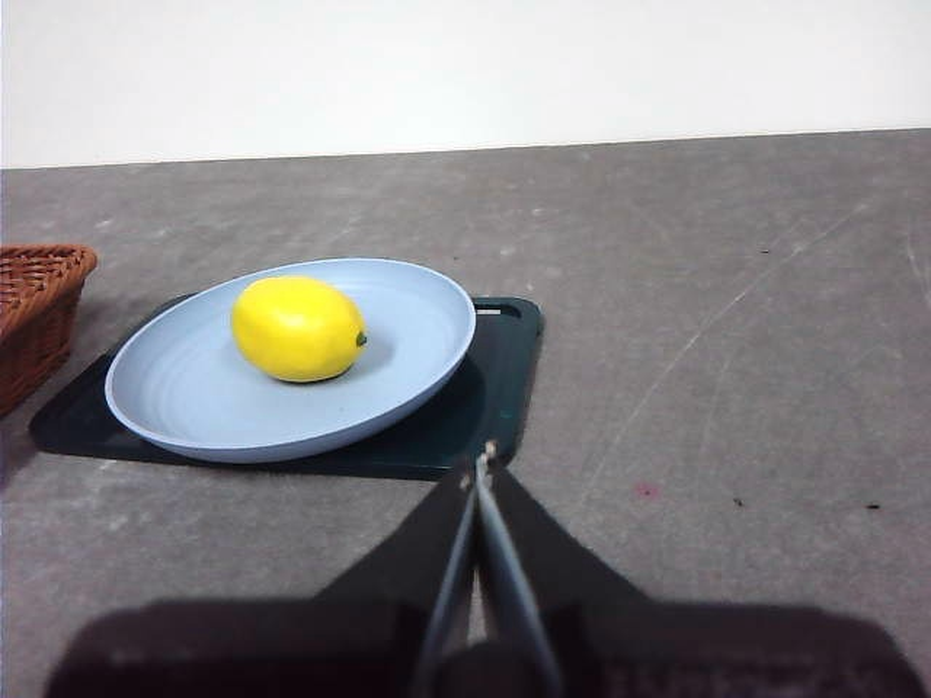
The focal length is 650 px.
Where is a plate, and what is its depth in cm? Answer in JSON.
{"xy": [182, 388], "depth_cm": 37.0}
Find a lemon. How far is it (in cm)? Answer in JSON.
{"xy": [298, 327], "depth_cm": 33.7}
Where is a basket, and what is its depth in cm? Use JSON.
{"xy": [44, 335], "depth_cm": 39.0}
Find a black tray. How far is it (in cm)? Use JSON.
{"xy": [480, 406], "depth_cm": 34.2}
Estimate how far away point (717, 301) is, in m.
0.421
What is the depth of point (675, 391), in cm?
34.7
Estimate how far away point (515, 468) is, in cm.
30.8
